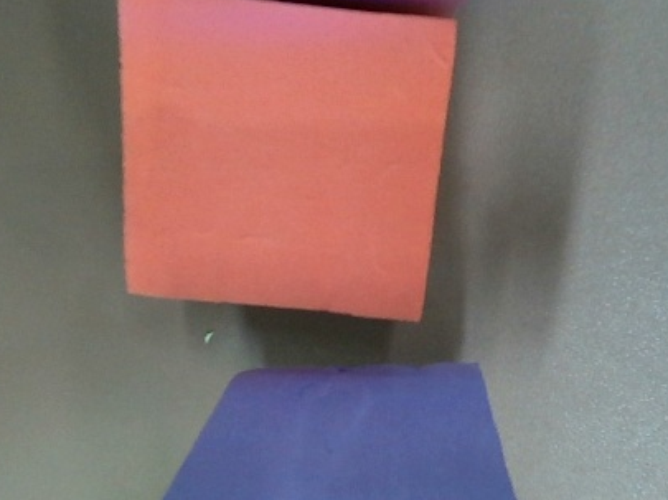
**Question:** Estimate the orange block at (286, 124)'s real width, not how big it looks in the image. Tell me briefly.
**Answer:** A gripper closing on the orange block at (286, 124) needs an opening of about 6.2cm.

